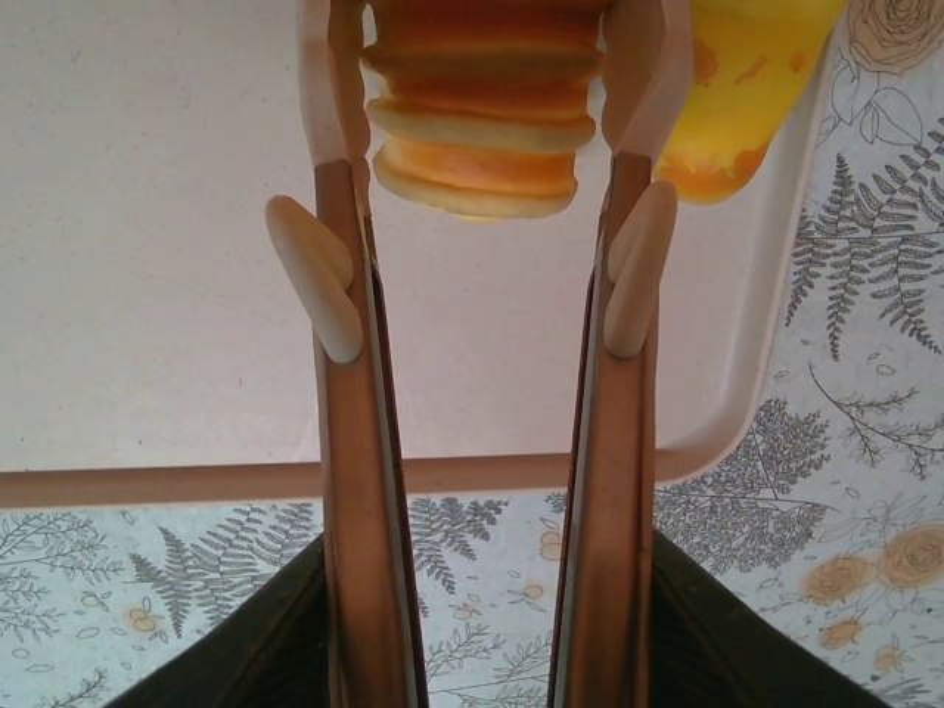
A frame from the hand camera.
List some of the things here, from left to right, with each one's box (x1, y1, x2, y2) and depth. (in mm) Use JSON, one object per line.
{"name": "white plastic tray", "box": [0, 3, 823, 506], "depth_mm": 196}
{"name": "yellow orange toy", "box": [656, 0, 845, 204], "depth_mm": 143}

